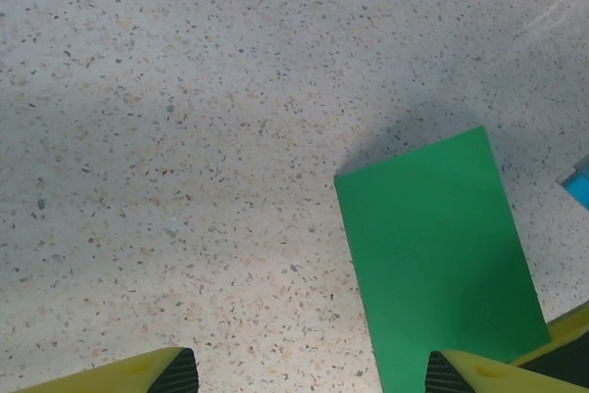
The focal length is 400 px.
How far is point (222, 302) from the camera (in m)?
0.218
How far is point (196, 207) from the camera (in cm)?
22.4
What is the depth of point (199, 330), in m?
0.211
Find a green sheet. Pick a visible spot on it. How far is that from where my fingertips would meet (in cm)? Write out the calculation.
Where the fingertips would meet: pixel (311, 368), depth ≈ 9.3 cm
Green sheet: pixel (445, 283), depth ≈ 21.6 cm
Ahead = object depth - fingertip depth = 21.6 - 9.3 = 12.3 cm
Right of the fingertips ≈ 7.5 cm
Down from the fingertips ≈ -0.1 cm
Total distance = √(ahead² + right² + down²) = √(12.3² + 7.5² + (-0.1)²) = 14.4 cm
